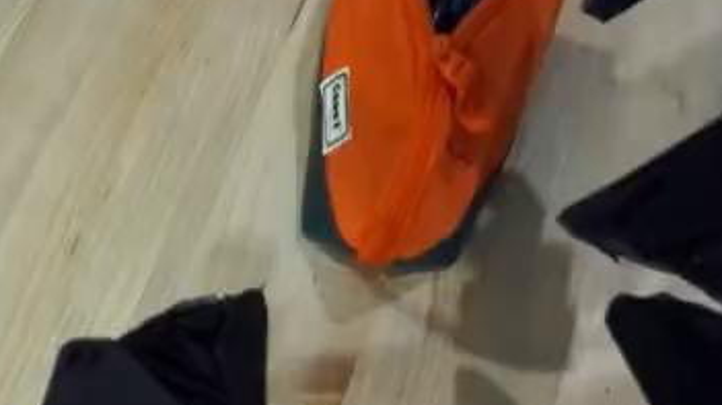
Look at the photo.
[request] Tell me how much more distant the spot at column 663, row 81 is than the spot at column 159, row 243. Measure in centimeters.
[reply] 7.9
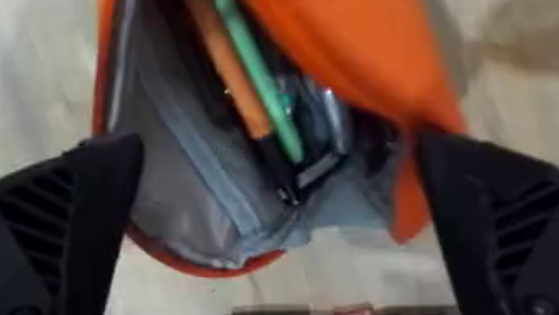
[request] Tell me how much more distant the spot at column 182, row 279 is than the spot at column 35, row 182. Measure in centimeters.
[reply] 19.0
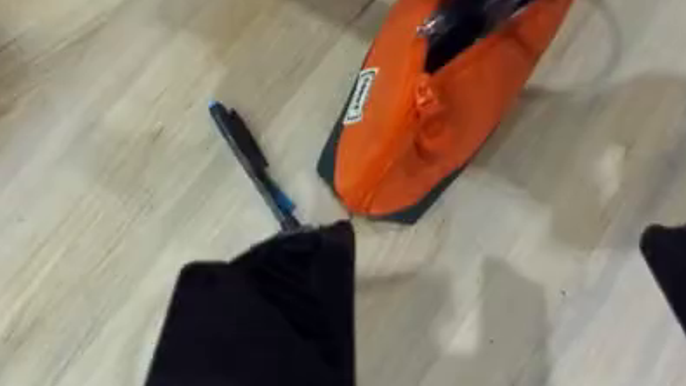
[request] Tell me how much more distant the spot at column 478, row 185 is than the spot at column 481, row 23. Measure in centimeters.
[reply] 7.6
